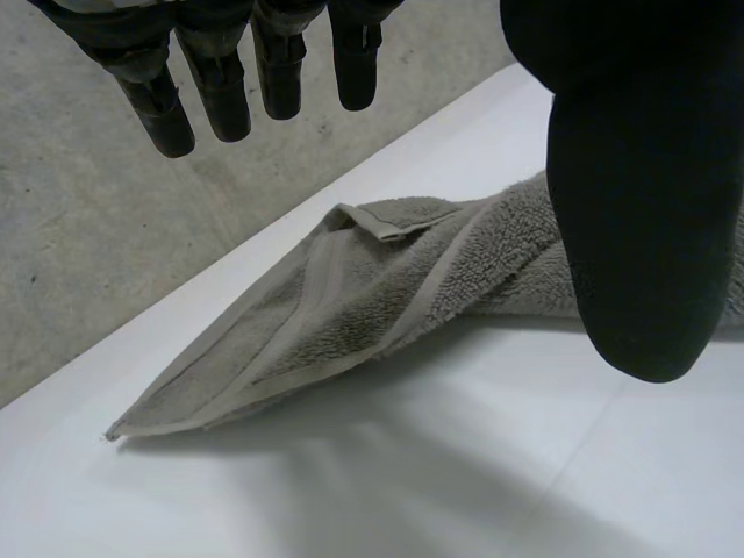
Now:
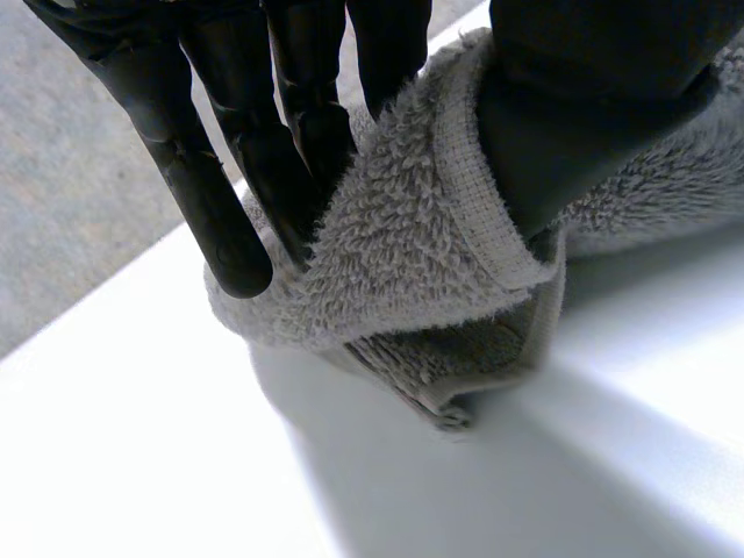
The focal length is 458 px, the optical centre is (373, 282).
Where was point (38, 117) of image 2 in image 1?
out of view
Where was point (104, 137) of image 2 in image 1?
[15, 234]
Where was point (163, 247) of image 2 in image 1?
[82, 370]
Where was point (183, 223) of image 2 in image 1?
[110, 335]
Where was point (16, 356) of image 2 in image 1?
out of view
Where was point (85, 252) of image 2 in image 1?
out of view
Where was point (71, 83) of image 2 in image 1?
out of view
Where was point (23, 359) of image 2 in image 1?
out of view
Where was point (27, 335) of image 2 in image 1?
out of view
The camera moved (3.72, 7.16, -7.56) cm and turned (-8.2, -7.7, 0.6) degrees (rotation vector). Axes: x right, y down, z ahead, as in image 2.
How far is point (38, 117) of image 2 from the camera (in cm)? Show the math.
Match in image 1: out of view, so can't triangulate
Depth by eye ≈ 56.1 cm
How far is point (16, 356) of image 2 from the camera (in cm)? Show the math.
Match in image 1: out of view, so can't triangulate
Depth by eye ≈ 55.8 cm
